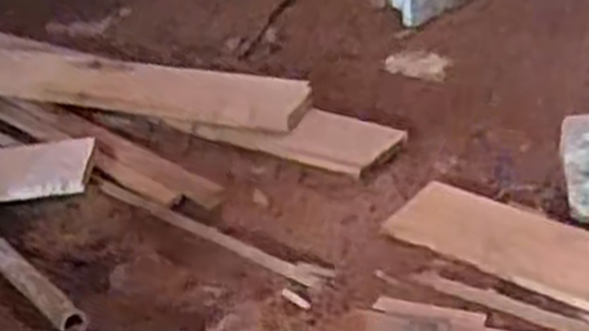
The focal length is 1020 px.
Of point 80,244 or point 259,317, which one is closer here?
point 259,317

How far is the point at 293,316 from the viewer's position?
978 mm

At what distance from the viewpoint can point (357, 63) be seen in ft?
4.718

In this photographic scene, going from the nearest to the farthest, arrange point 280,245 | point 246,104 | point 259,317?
point 259,317 → point 280,245 → point 246,104

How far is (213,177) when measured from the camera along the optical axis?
1.165 metres

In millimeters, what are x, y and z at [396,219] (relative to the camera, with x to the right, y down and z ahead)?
(107, 57, 1073)

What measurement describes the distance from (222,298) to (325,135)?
0.915 feet

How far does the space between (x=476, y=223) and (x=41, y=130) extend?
1.975ft

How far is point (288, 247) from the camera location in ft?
3.497

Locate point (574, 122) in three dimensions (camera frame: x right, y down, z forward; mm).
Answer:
(290, -44, 1074)

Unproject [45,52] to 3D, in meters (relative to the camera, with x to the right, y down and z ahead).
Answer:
(-0.369, -0.168, 1.504)

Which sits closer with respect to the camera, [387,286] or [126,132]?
[387,286]

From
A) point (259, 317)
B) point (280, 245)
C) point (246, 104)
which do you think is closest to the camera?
point (259, 317)

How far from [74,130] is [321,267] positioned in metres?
0.450

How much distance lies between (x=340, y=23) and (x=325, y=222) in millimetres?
591

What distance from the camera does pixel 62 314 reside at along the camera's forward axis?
3.136 feet

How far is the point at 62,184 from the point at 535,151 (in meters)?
0.527

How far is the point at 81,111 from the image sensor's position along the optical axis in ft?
4.377

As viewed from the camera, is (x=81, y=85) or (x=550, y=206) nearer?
(x=550, y=206)

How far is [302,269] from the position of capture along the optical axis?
102.8 cm

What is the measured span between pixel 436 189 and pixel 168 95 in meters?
0.392

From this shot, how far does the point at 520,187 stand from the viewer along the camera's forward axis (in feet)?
3.697

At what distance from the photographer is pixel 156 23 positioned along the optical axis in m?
1.741
